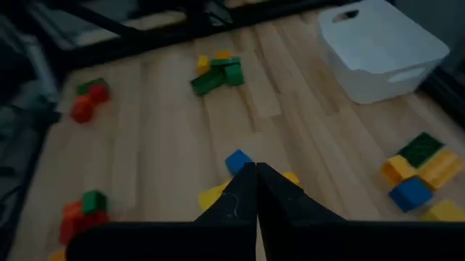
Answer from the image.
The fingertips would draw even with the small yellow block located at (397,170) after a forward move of 178 mm.
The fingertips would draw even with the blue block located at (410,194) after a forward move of 151 mm.
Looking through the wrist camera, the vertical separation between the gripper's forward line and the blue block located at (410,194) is 121 mm down.
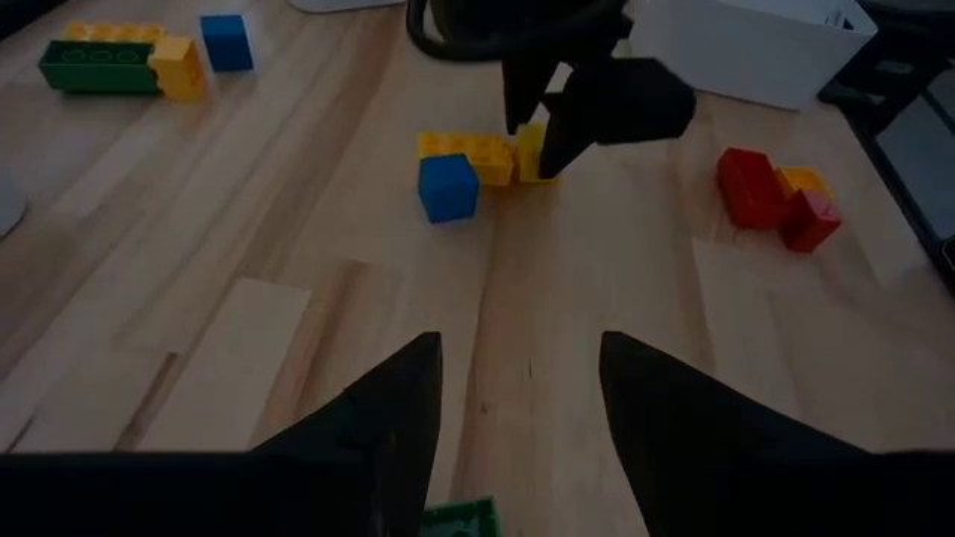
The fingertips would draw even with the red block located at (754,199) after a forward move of 241 mm.
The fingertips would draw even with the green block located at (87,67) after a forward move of 251 mm.
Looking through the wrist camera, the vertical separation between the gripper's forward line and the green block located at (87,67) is 75 mm up.
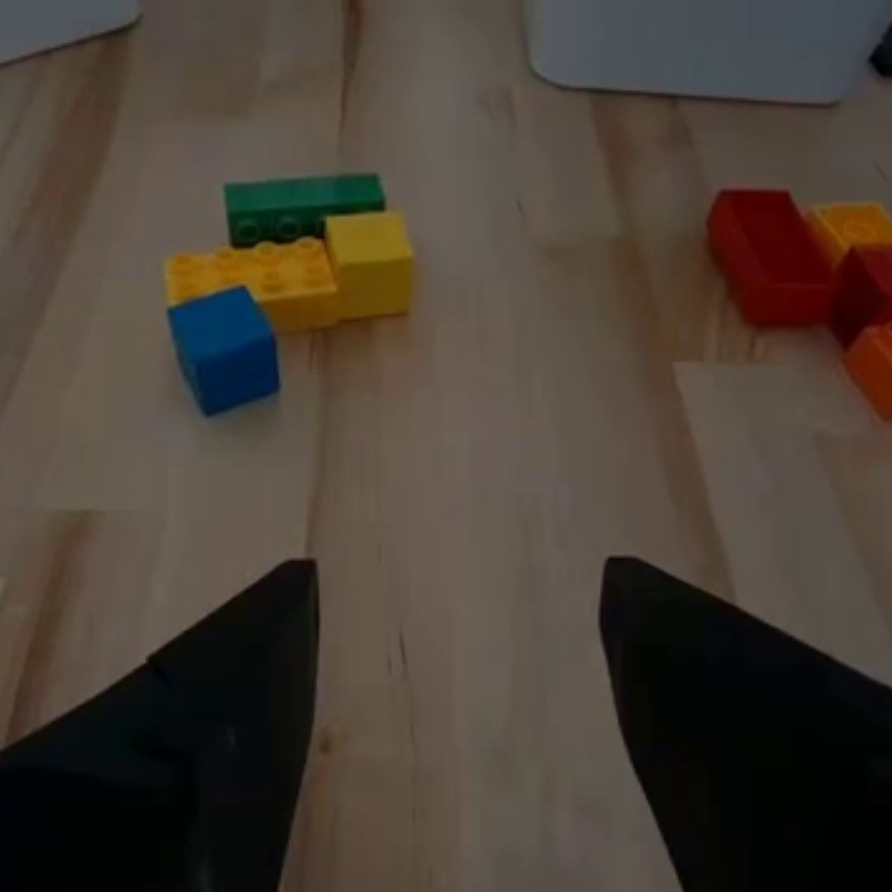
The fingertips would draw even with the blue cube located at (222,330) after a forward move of 183 mm.
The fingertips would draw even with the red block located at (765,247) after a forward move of 247 mm.
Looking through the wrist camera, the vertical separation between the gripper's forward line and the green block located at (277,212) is 38 mm up.
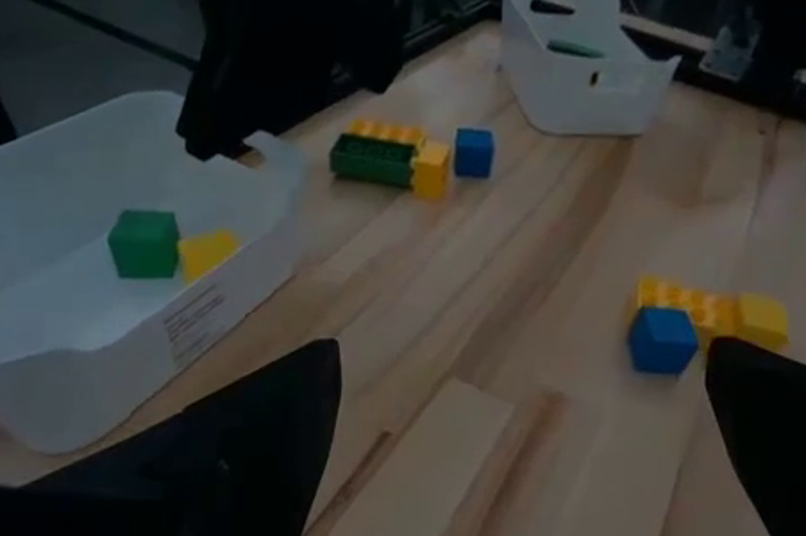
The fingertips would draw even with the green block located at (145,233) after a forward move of 226 mm.
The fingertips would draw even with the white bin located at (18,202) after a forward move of 219 mm.
